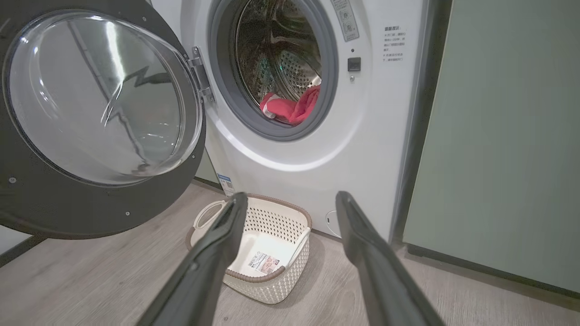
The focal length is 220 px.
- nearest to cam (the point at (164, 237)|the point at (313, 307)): the point at (313, 307)
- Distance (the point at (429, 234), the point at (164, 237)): 86.8 centimetres
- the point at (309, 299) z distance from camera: 56.6 centimetres
